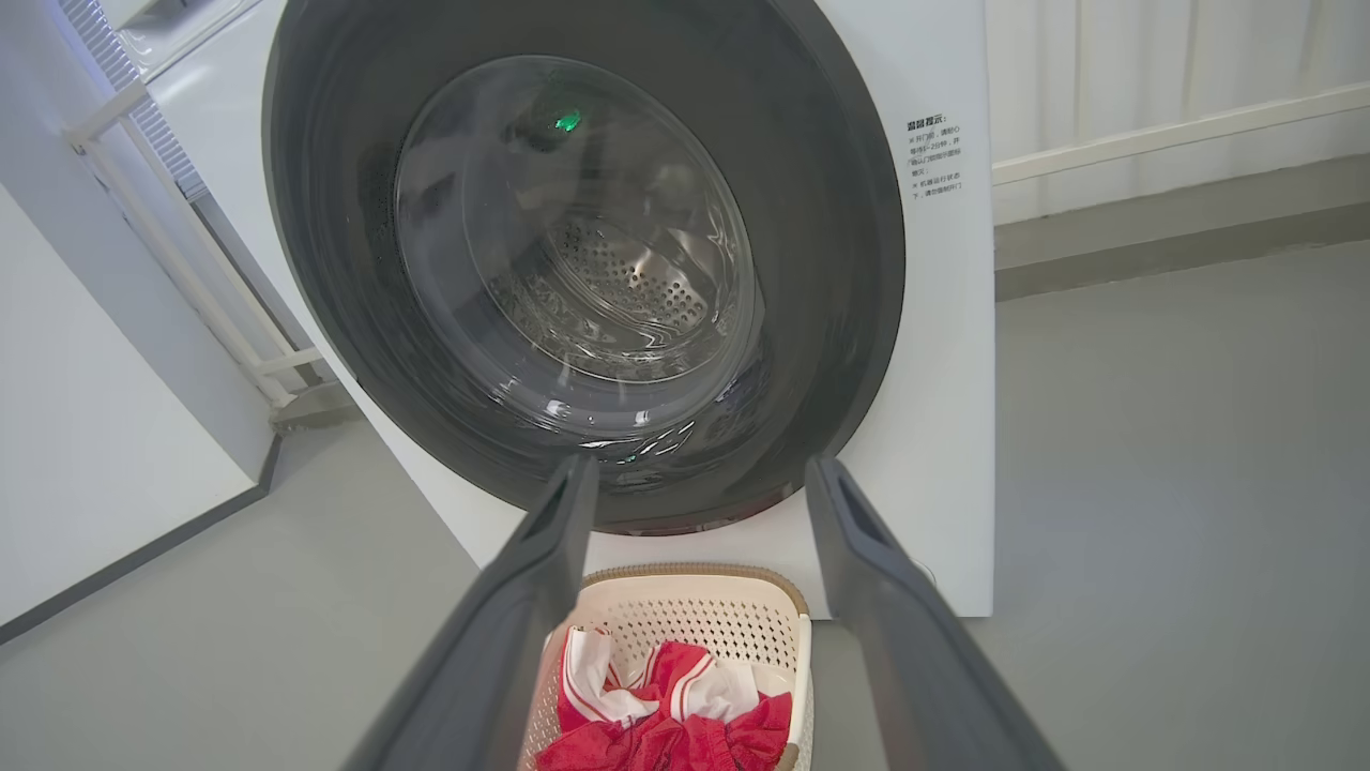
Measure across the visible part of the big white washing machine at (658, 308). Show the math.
Real size ≈ 57.3 cm
Edge pixels: (291, 308), (992, 308)
Apparent size = 992 - 291 = 701 px
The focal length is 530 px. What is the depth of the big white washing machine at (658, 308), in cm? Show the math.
Distance from the camera = focal length × real size / apparent size = 530 × 57.3 / 701 = 43.3 cm
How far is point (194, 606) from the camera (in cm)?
102.5
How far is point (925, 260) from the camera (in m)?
0.344
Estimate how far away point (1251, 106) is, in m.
0.890
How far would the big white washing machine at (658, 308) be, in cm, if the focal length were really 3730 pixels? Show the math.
Distance from the camera = focal length × real size / apparent size = 3730 × 57.3 / 701 = 304.9 cm
